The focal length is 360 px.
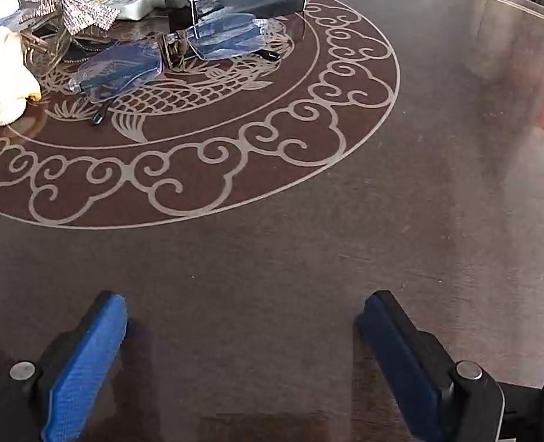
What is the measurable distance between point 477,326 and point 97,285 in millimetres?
147

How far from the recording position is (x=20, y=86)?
17.4cm

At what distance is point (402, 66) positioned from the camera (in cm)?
21.6

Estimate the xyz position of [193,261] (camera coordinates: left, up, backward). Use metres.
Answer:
(0.029, -0.016, -0.134)

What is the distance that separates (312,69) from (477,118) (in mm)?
108

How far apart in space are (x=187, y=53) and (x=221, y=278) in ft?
0.498

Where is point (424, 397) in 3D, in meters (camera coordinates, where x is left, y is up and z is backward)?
(-0.036, -0.041, -0.071)

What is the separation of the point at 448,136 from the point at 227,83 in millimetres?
130

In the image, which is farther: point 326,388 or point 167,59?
point 167,59

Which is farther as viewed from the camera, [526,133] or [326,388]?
[526,133]

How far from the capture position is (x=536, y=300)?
0.123 m

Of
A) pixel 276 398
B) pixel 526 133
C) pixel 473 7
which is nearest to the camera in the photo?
pixel 276 398

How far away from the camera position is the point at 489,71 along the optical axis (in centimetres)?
22.4

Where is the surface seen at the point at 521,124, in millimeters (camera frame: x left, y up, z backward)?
(-164, 59, -188)

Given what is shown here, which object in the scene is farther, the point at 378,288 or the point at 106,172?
the point at 106,172

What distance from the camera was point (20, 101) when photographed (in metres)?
0.177

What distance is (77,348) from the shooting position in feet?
0.263

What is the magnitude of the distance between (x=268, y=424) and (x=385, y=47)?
244 millimetres

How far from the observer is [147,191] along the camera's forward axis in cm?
15.2

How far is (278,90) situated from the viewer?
19.5 cm

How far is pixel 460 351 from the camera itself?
4.45 inches

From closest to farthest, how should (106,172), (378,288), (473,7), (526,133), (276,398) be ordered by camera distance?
(276,398) < (378,288) < (106,172) < (526,133) < (473,7)

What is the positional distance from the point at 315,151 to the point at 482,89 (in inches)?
5.66
